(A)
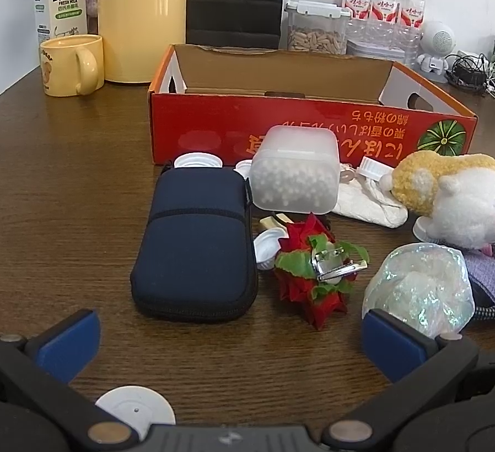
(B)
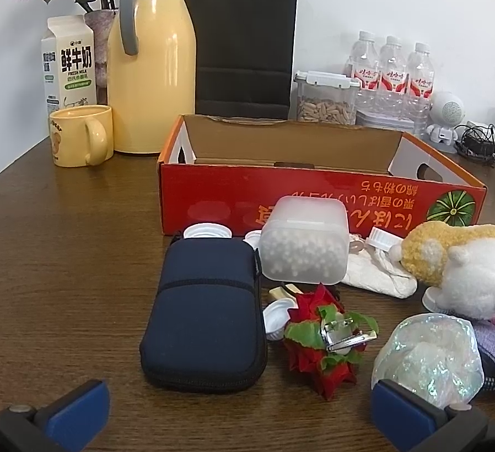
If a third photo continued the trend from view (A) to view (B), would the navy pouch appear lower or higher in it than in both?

Lower

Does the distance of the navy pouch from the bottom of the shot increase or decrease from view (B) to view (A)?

Increase

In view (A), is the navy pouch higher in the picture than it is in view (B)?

Yes

